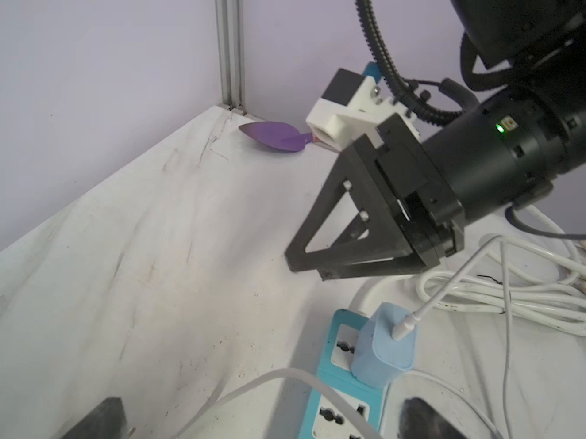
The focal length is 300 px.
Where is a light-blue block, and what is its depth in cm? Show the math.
Position in the image: (385, 357)
Endpoints: (376, 388), (397, 306)
Span in pixels = √((397 − 376)² + (388 − 306)²) = 85 px
Actual span ≈ 6.0 cm
Depth = focal length × actual span / span in pixels = 300 × 6.0 / 85 = 21.2 cm
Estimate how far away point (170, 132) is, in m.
0.483
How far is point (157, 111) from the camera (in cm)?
44.4
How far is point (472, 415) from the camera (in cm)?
24.5
